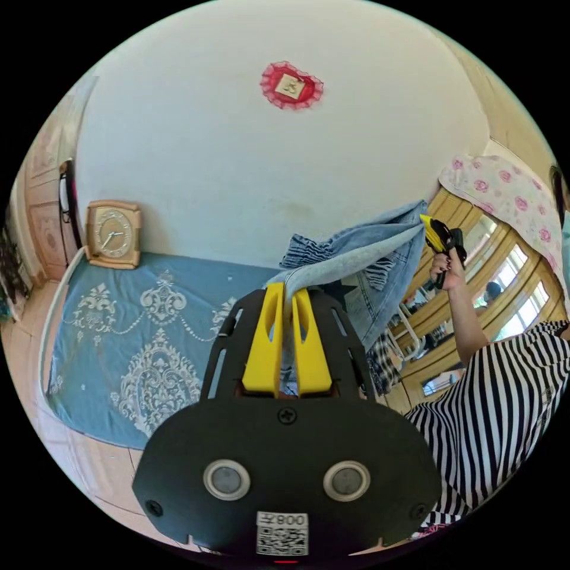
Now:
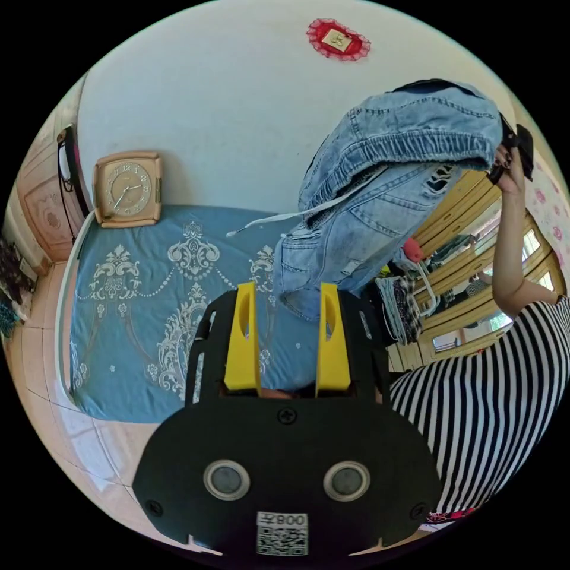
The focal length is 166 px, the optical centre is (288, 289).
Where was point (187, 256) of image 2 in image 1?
[156, 303]
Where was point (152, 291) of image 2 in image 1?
[123, 329]
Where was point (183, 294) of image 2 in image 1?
[148, 337]
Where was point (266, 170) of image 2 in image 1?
[233, 226]
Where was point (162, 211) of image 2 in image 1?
[141, 257]
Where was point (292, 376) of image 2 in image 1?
hidden
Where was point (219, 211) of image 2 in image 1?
[192, 261]
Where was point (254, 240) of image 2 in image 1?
[220, 291]
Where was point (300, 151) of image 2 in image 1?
[263, 206]
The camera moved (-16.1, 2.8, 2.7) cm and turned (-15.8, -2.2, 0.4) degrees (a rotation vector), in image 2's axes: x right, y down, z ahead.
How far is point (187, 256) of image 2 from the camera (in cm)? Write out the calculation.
In image 1: (156, 303)
Lens distortion: too large to triangulate
Estimated depth ~ 62.7 cm
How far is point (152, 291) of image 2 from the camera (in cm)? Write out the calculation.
In image 1: (123, 329)
Lens distortion: too large to triangulate
Estimated depth ~ 50.5 cm
